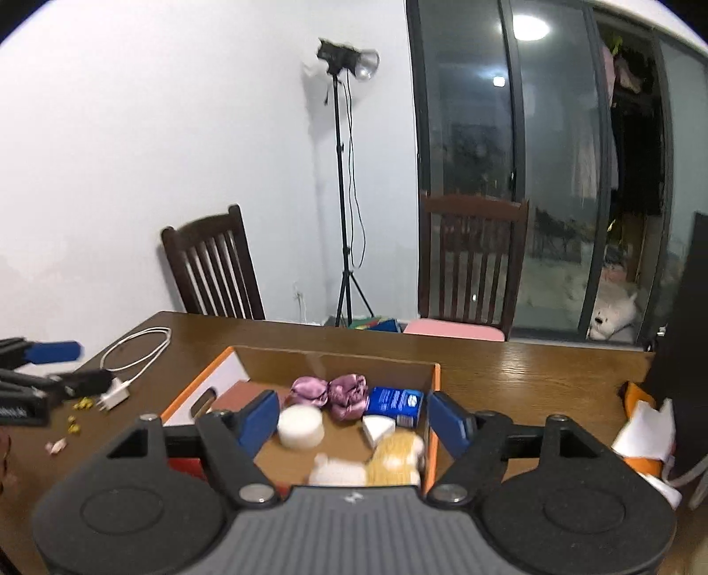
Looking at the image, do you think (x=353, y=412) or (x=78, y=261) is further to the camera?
(x=78, y=261)

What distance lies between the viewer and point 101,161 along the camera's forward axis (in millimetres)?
562

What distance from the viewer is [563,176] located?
4.984ft

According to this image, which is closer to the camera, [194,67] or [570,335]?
[194,67]

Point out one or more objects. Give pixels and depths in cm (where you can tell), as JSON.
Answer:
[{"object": "white cable", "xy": [132, 354]}, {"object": "orange-edged cardboard box", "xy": [435, 375], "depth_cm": 41.0}, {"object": "blue packet", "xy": [394, 404], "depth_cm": 42.8}, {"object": "white foam disc", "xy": [301, 426], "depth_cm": 39.2}, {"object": "yellow-white plush toy", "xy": [380, 462], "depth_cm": 31.3}, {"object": "white wedge", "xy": [379, 428]}]

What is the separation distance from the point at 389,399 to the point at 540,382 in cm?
26.0

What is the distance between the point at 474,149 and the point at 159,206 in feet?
5.393

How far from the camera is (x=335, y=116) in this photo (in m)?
1.608

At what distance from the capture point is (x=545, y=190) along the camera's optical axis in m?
1.599

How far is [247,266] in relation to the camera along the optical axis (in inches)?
46.72

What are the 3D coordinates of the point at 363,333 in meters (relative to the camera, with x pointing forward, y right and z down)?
(0.666, 0.016, 0.027)

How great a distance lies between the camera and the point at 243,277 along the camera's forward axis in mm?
1173

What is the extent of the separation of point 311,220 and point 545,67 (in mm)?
1730

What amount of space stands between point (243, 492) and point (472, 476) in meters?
0.047

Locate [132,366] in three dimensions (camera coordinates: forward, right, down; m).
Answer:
(0.584, -0.476, 0.100)

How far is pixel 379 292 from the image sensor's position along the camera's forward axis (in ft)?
6.712

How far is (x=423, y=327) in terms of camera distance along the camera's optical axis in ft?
3.970

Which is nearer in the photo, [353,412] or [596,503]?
[596,503]
